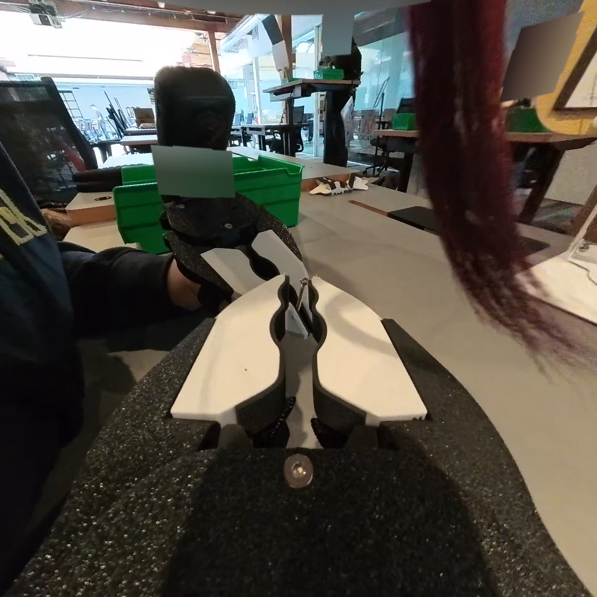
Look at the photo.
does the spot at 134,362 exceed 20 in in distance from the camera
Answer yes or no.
no
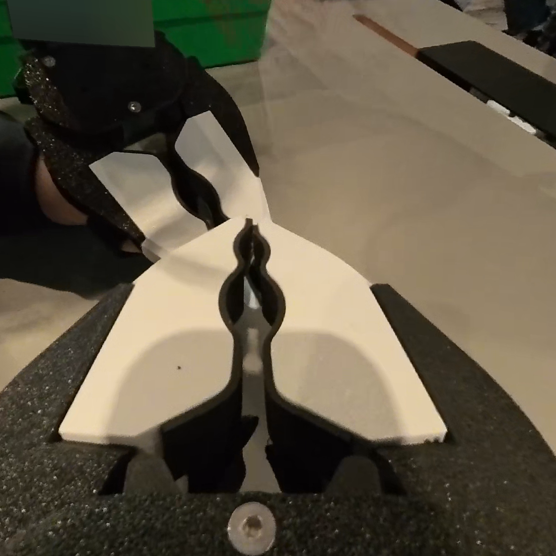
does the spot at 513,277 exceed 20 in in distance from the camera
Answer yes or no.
no
